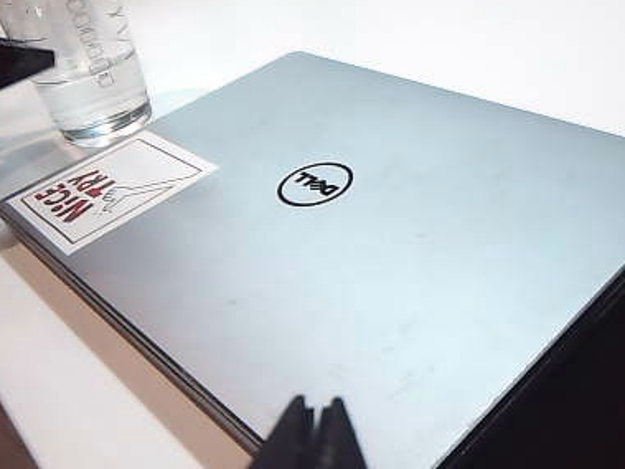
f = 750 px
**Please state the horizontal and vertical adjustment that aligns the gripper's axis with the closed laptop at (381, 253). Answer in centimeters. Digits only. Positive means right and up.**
0.1, -13.5

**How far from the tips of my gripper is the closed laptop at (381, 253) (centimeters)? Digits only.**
23.5

